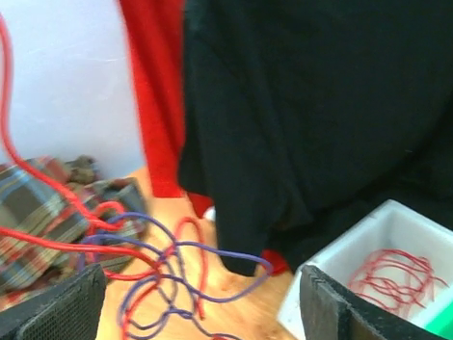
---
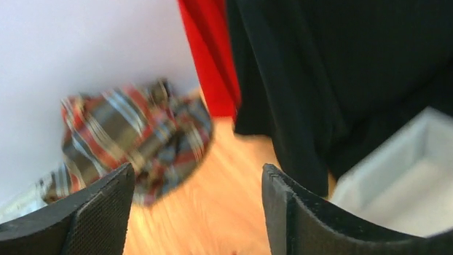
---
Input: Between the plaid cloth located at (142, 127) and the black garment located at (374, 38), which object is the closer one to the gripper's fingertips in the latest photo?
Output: black garment
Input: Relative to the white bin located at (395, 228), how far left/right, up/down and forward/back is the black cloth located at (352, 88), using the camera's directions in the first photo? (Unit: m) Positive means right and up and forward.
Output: -0.079, 0.128, -0.095
